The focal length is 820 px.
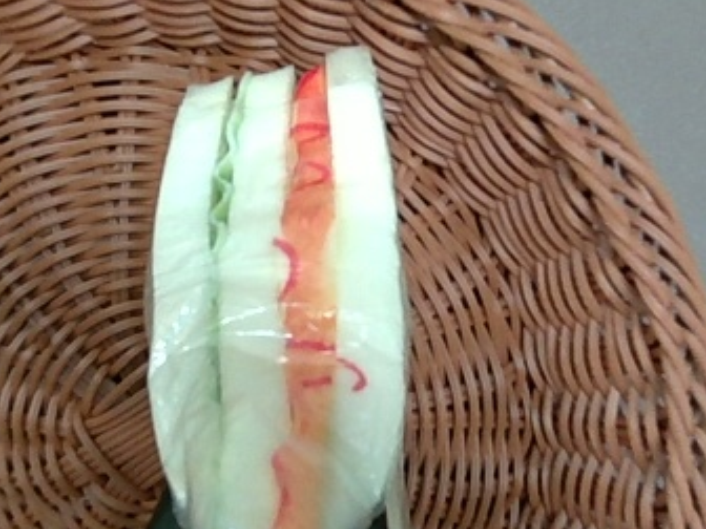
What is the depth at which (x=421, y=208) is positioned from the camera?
23.5 centimetres

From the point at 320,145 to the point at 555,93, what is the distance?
0.064m

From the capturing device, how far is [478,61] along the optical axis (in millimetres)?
196

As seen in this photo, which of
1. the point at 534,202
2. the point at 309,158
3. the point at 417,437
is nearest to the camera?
the point at 309,158

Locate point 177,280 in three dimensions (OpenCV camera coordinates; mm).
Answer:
(-33, 3, 155)

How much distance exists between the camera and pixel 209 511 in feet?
0.441

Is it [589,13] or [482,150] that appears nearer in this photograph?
[482,150]

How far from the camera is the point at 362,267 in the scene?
0.153m

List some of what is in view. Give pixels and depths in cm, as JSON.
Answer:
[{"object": "sandwich", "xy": [282, 339], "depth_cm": 14.8}]

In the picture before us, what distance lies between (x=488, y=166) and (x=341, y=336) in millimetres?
91

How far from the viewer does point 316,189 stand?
0.159m

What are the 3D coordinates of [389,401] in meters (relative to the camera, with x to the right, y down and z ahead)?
(0.007, 0.025, 0.147)

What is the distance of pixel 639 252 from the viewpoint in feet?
0.641

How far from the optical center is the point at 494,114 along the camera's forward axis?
20.5 cm

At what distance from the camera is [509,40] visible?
193 millimetres

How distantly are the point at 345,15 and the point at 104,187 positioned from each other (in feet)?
0.278

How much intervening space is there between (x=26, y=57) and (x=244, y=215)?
0.107m

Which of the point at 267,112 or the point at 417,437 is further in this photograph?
the point at 417,437
